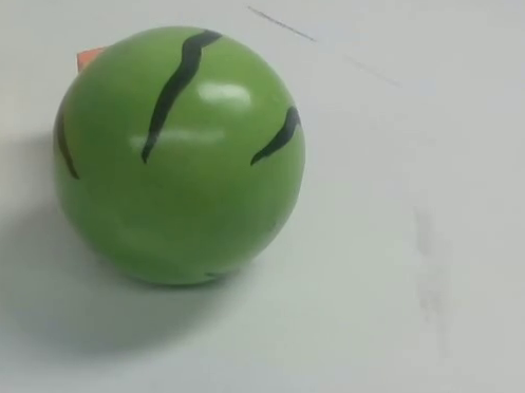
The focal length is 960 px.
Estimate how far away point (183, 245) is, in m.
0.27
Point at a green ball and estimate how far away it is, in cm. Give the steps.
Pixel: (176, 132)
Opposite edges: (179, 26), (179, 284)
Size in pixels = 284 - 26 = 258 px
Physical size ≈ 7.4 cm
Distance = focal length · physical size / size in pixels = 960 · 7.4 / 258 = 27.5 cm
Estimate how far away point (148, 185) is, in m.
0.26
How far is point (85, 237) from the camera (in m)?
0.28
